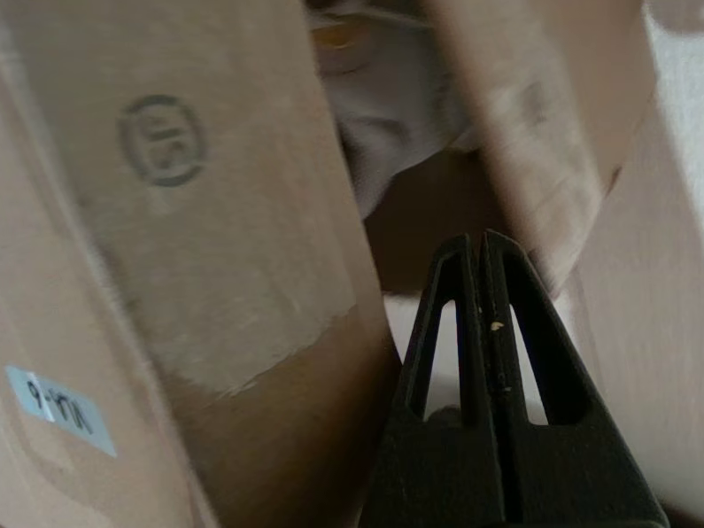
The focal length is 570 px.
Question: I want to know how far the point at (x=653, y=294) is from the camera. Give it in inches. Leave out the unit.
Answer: 11.8

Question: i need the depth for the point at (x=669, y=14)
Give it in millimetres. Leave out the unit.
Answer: 194

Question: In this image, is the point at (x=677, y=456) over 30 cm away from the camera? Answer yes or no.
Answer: yes

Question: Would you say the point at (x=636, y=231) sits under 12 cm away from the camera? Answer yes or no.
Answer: no

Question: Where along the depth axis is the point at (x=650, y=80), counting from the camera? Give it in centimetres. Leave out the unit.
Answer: 20.7

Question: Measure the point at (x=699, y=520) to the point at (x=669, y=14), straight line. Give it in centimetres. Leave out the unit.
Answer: 45.8

